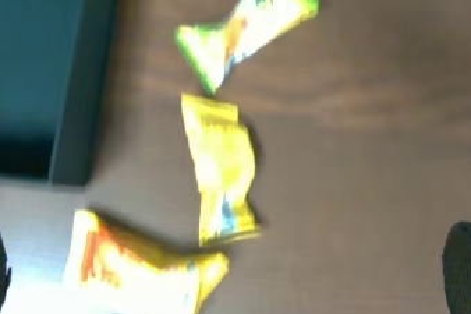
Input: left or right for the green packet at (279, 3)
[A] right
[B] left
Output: [A]
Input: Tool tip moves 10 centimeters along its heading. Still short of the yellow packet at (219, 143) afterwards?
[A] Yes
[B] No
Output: [A]
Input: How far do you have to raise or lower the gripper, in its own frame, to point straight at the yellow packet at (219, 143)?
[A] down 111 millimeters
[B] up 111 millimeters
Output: [A]
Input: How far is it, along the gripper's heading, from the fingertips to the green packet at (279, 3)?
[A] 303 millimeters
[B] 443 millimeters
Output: [A]
